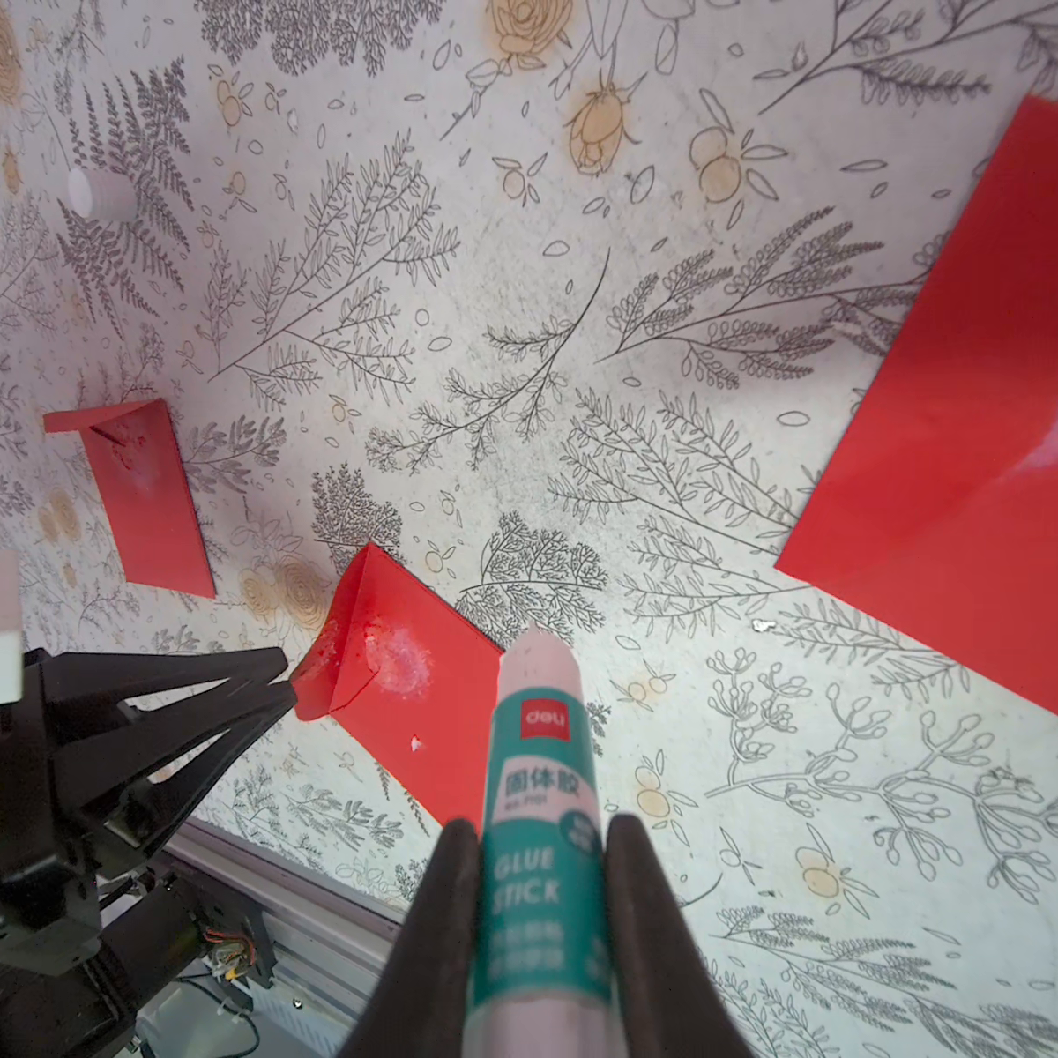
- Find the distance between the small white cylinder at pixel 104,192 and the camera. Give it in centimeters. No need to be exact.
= 28
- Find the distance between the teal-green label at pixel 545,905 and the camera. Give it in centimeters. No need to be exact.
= 7
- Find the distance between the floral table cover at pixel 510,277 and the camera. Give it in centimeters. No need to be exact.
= 20
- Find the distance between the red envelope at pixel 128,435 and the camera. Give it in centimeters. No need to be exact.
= 36
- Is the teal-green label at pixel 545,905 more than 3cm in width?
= no
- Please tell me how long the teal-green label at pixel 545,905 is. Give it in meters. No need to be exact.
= 0.04
